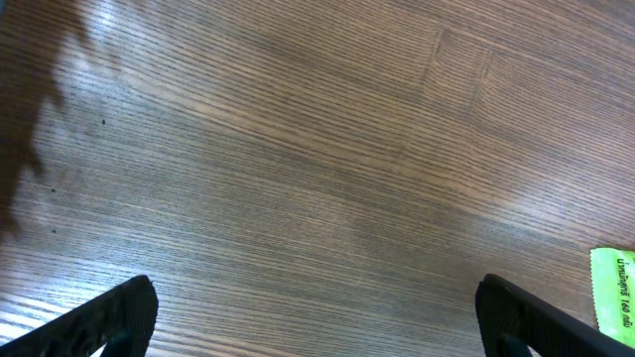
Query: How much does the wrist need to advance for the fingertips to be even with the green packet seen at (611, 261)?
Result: That'd be 10.5cm.
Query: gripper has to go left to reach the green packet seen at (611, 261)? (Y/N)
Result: N.
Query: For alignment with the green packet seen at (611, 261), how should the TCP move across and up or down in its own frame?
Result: It's 20.6cm to the right and 7.8cm down in the gripper's frame.
